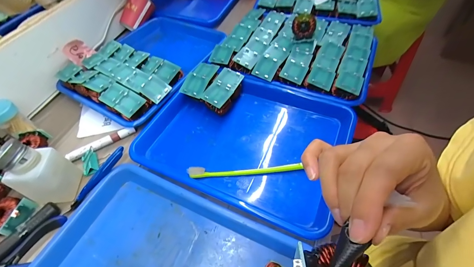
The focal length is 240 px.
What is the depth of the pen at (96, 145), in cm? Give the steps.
Edge pixels: (66, 159), (134, 128)
Real span across the view: about 13.2 cm
Span in the image = sqrt((134 - 66)^2 + (159 - 128)^2) = 75 px
Distance from the camera = focal length * real span / span in the image = 240 * 13.2 / 75 = 42.2 cm
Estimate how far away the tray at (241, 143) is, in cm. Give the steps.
Edge pixels: (129, 153), (329, 212)
Real span across the view: about 35.8 cm
Span in the image = sqrt((329 - 129)^2 + (212 - 153)^2) = 209 px
Distance from the camera = focal length * real span / span in the image = 240 * 35.8 / 209 = 41.1 cm
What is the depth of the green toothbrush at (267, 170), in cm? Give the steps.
Edge pixels: (187, 172), (303, 168)
Real span across the view: about 18.5 cm
Span in the image = sqrt((303 - 187)^2 + (172 - 168)^2) = 116 px
Distance from the camera = focal length * real span / span in the image = 240 * 18.5 / 116 = 38.3 cm
